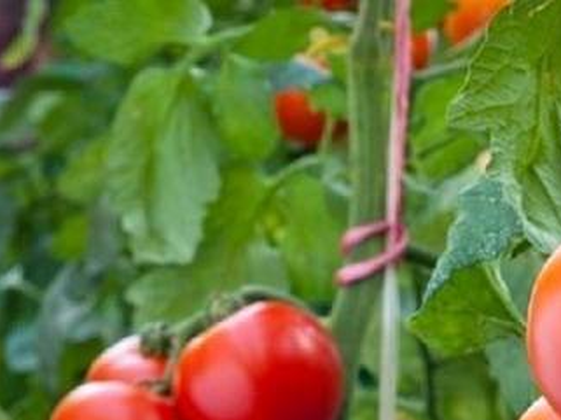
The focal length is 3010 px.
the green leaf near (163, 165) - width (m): 0.05
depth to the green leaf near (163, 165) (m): 1.36
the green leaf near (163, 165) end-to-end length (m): 0.09
